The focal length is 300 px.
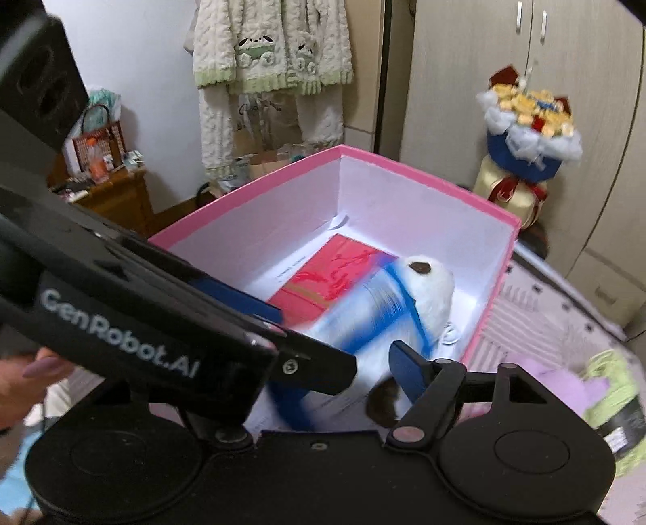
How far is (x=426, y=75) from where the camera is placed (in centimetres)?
71.7

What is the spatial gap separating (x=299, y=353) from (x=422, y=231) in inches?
9.48

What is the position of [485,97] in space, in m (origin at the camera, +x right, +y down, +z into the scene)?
(0.354, -0.389, 0.478)

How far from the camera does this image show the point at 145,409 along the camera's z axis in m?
0.061

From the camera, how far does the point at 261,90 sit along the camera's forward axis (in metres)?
0.777

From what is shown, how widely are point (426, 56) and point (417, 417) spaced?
97.8 centimetres

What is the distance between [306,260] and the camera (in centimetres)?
33.1

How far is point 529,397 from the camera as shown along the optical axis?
0.219 feet

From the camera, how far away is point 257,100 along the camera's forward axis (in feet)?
4.190

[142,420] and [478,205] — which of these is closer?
[142,420]

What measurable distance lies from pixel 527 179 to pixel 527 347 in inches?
18.90

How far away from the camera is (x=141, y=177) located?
0.924 metres

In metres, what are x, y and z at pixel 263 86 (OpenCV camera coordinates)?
(-0.170, -0.593, 0.772)

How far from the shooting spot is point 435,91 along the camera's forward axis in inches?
28.80

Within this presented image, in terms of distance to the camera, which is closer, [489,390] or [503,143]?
[489,390]

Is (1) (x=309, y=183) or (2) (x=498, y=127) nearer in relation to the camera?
(1) (x=309, y=183)

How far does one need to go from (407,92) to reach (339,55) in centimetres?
27.1
